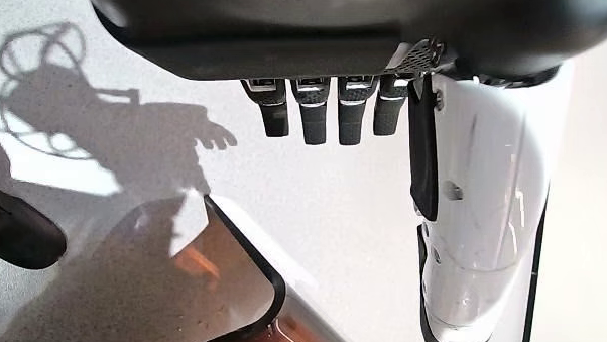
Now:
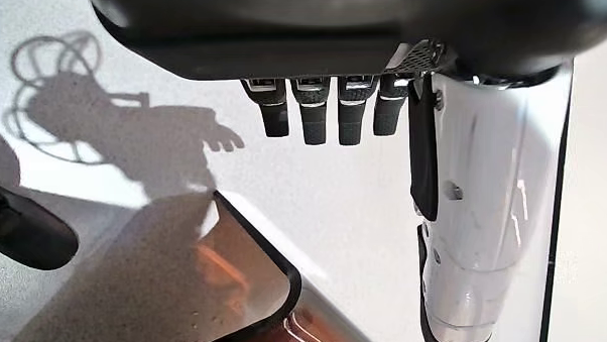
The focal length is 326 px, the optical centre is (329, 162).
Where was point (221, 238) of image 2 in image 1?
[209, 242]
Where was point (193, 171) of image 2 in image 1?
[184, 174]
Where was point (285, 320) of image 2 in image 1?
[269, 326]
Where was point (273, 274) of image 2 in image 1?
[259, 281]
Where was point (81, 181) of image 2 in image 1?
[71, 181]
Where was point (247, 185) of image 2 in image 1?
[237, 190]
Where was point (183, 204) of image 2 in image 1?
[172, 207]
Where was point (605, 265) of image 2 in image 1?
[586, 278]
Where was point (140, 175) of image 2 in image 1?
[131, 178]
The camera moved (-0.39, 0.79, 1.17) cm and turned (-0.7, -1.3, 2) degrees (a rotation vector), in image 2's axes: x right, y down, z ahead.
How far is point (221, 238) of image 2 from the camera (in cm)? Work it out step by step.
Match in image 1: (209, 242)
Lens distortion: small
Without the rotation = (209, 242) rotated by (0.7, 1.3, -2) degrees = (220, 241)
Shift in y = 241 - 238 = 3 px, too small to triangulate
Estimated depth ≈ 54.7 cm
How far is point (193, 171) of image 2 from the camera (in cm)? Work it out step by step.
Match in image 1: (184, 174)
Lens distortion: small
Without the rotation = (184, 174) rotated by (0.7, 1.3, -2) degrees = (193, 175)
Shift in y = 175 - 171 = 4 px, too small to triangulate
Estimated depth ≈ 52.3 cm
